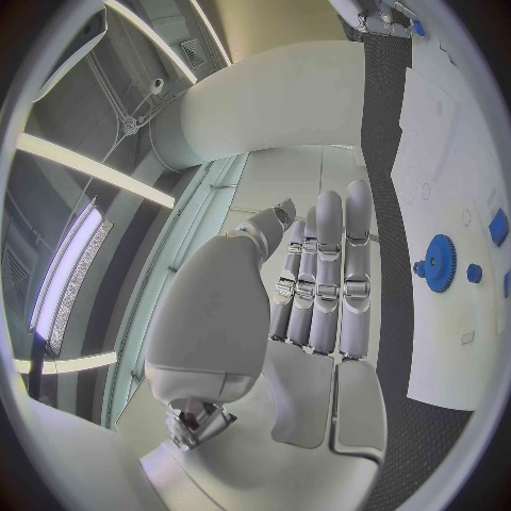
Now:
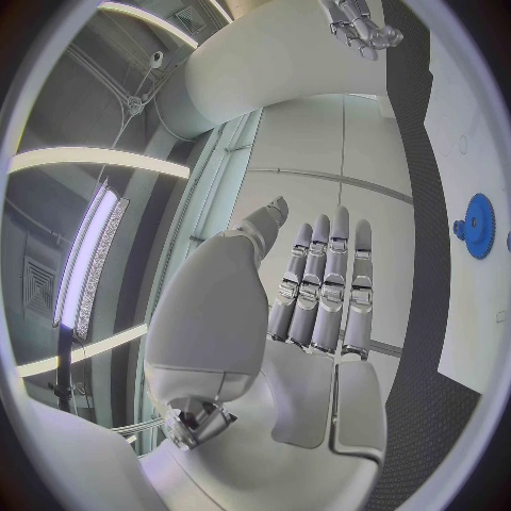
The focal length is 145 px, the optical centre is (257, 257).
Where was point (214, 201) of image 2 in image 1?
[195, 236]
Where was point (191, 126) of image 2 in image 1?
[180, 158]
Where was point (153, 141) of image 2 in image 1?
[142, 165]
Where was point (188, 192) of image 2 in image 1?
[171, 221]
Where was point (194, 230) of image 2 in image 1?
[173, 261]
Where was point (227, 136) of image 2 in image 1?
[213, 174]
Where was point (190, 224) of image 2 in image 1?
[169, 254]
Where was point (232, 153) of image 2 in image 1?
[217, 190]
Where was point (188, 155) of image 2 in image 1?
[175, 186]
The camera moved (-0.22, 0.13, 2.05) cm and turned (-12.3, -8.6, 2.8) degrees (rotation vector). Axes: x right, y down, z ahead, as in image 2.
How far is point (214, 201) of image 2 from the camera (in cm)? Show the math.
Match in image 1: (195, 236)
Lens distortion: too large to triangulate
Depth by eye ≈ 177.0 cm
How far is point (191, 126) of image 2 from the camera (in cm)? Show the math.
Match in image 1: (180, 158)
Lens distortion: too large to triangulate
Depth by eye ≈ 137.2 cm
